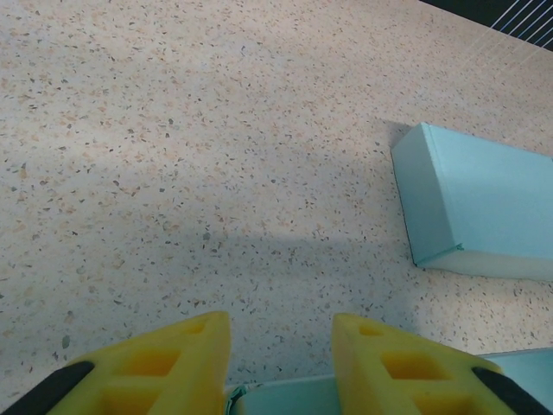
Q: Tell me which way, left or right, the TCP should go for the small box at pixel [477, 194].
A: right
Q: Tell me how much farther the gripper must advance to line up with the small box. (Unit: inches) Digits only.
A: 6.1
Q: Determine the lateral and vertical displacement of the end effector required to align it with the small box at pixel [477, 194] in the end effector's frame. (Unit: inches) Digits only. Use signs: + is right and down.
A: [5.6, 1.2]
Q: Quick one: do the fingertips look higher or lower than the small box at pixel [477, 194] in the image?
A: lower
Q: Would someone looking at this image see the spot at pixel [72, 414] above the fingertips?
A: no
